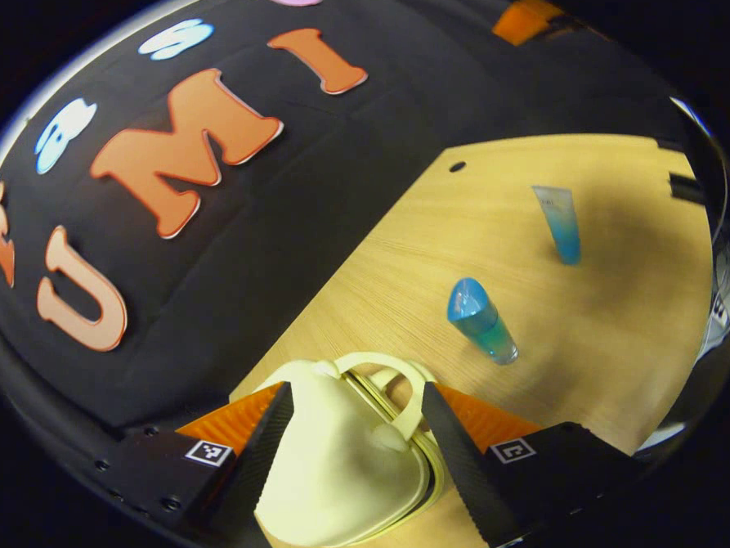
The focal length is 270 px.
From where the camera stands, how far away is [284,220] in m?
0.55

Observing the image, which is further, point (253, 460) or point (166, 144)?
point (166, 144)

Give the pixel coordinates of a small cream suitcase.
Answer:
(332,467)

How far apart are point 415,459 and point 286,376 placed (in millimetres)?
192

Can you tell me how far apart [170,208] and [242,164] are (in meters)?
0.18

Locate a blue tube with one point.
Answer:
(559, 222)

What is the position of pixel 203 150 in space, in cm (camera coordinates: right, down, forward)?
(-31.5, -27.9, 39.1)

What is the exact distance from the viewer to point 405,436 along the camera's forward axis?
18.2cm

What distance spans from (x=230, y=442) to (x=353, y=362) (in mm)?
230

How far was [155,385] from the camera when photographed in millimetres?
463

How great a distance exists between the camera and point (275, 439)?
0.312 ft

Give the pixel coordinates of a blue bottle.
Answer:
[481,320]

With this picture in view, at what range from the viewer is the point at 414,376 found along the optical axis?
23.7 centimetres

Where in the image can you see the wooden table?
(405,246)

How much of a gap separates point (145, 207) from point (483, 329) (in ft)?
1.99

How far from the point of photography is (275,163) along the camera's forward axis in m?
0.48

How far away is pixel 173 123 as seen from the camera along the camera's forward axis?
1.059ft

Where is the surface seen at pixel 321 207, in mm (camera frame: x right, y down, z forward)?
(-98, -173, 572)

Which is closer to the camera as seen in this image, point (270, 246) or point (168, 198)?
point (168, 198)

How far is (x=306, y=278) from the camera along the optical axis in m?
0.64

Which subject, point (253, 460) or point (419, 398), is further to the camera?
point (419, 398)
